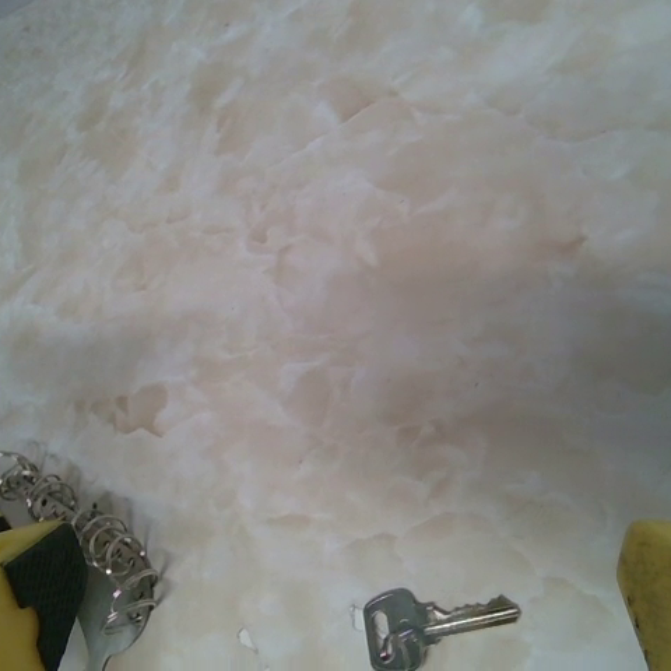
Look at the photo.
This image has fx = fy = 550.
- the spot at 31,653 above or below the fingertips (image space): below
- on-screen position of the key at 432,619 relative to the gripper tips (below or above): below
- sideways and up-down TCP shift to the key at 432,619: right: 3 cm and down: 9 cm
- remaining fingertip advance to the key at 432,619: 5 cm
